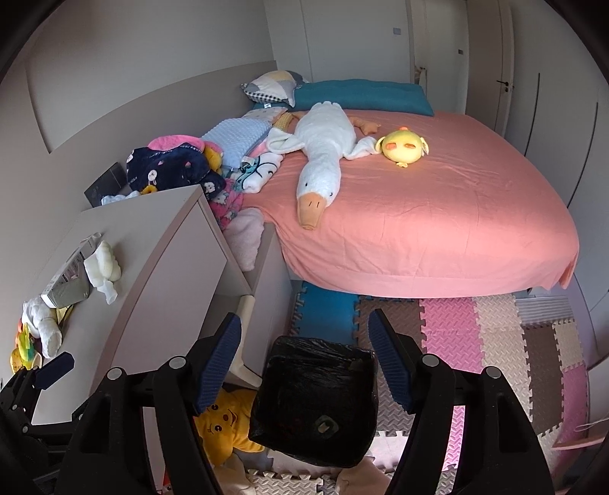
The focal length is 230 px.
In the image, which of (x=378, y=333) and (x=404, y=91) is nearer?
(x=378, y=333)

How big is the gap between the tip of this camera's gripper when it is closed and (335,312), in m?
0.89

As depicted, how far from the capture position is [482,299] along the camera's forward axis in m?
0.88

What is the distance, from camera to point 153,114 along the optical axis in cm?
66.7

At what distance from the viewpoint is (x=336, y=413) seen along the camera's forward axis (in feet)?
2.19

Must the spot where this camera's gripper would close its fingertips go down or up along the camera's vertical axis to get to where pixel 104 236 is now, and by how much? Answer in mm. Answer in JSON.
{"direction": "up", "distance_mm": 73}

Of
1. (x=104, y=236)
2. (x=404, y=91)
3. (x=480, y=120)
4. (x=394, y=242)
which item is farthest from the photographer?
(x=480, y=120)

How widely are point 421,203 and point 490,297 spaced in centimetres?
67.9

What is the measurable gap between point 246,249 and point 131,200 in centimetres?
34.8

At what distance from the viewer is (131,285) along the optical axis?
0.22 metres

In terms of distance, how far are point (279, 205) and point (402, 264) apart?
478mm

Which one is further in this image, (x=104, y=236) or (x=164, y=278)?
(x=104, y=236)

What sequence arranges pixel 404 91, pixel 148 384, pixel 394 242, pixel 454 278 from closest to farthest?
pixel 148 384, pixel 394 242, pixel 454 278, pixel 404 91

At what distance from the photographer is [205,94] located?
98.0cm

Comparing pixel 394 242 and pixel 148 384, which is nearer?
pixel 148 384

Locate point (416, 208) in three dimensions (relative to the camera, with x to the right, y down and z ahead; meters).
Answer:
(0.362, -0.156, 0.687)

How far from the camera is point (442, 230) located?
2.211ft

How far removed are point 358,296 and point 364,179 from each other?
0.51 metres

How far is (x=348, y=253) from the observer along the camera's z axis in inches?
31.19

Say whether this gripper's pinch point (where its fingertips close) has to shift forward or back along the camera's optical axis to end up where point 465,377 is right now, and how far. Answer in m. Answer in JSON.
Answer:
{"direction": "back", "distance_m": 0.063}

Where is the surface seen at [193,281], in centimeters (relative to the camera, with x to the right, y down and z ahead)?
(-18.1, 4.1, 35.0)

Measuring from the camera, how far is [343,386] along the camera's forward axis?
73.4 cm

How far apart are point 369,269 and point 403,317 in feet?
0.96

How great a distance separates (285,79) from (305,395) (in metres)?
2.02

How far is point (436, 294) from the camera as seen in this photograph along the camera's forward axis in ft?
2.90

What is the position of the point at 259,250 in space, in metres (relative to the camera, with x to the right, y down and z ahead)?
(-0.135, -0.017, 0.697)

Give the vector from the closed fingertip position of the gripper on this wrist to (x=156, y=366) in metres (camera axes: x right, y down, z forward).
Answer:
(-0.202, 0.113, 0.114)
